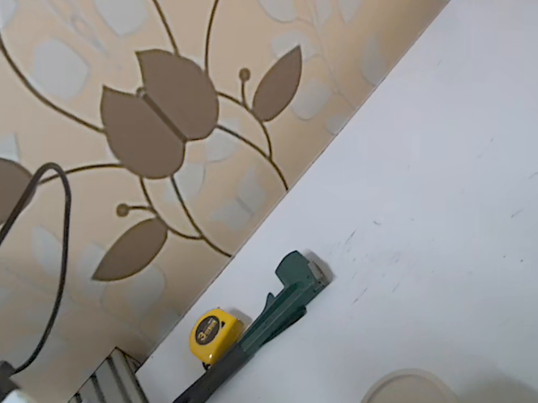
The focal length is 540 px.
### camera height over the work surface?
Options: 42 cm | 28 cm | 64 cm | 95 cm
42 cm

